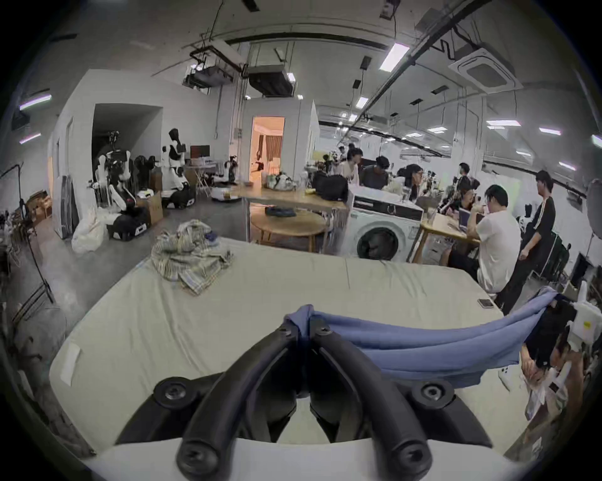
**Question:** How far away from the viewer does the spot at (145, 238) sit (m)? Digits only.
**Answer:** 1.81

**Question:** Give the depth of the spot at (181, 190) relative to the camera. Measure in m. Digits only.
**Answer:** 2.83

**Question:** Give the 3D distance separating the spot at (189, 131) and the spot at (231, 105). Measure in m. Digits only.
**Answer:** 1.59

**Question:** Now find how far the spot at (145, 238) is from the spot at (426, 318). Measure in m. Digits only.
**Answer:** 2.90

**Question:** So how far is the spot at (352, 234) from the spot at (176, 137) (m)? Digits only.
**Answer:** 3.45

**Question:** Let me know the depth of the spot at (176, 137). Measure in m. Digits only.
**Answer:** 2.40

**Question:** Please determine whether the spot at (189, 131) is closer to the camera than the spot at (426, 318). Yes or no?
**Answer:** no

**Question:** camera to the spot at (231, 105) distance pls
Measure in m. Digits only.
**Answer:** 4.26

